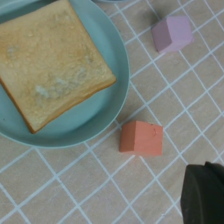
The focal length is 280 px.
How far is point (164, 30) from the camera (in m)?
0.361
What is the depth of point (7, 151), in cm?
28.8
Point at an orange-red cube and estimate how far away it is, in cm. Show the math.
Pixel: (141, 138)
Edges: (120, 135), (162, 141)
Apparent size = sqrt((162 - 120)^2 + (141 - 135)^2) = 42 px
Real size: about 4.8 cm
Distance = focal length * real size / apparent size = 280 * 4.8 / 42 = 32.0 cm
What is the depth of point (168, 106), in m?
0.372
